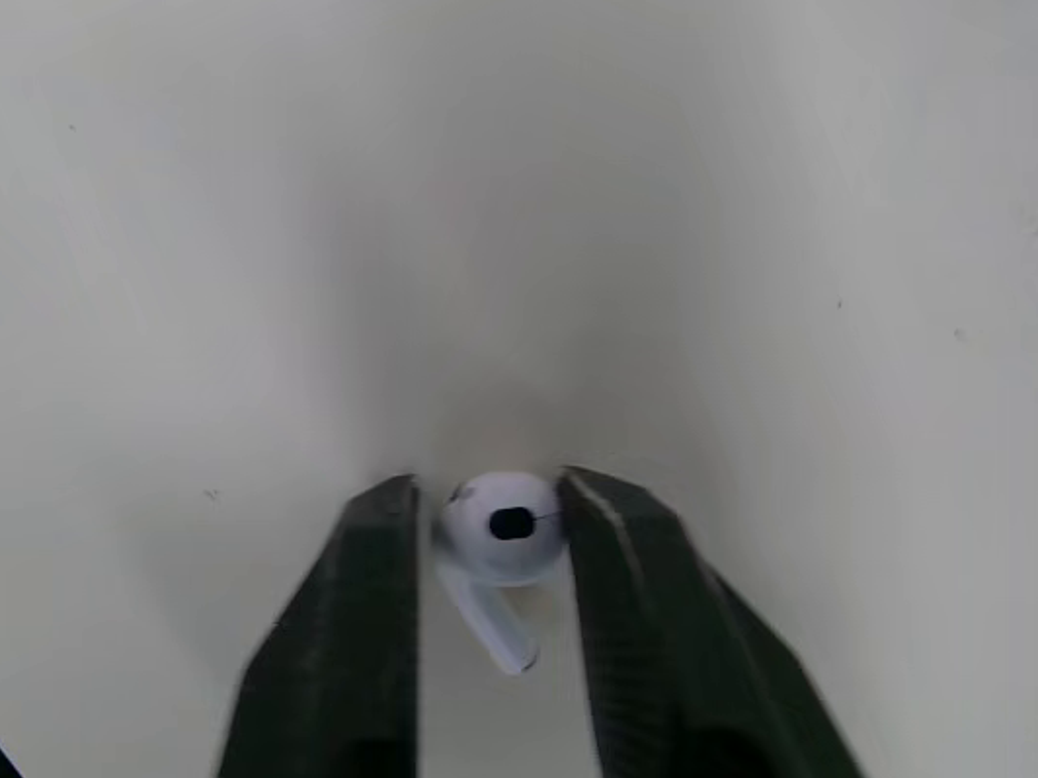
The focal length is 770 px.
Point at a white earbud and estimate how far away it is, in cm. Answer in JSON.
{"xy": [502, 517], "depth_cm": 9.3}
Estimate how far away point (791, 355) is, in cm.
9.7
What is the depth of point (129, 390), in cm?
9.8
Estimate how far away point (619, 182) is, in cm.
8.9
